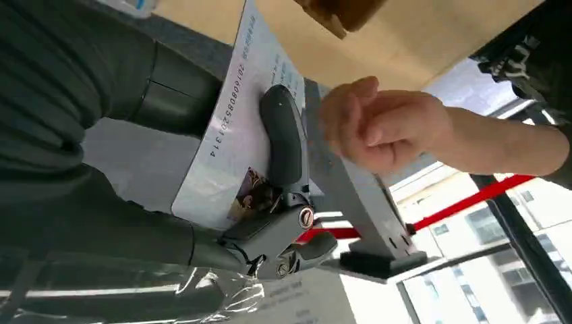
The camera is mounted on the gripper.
1. Can you tell how far the surface at column 342, row 268 is from the camera, in centimeters? Digits only.
100.4
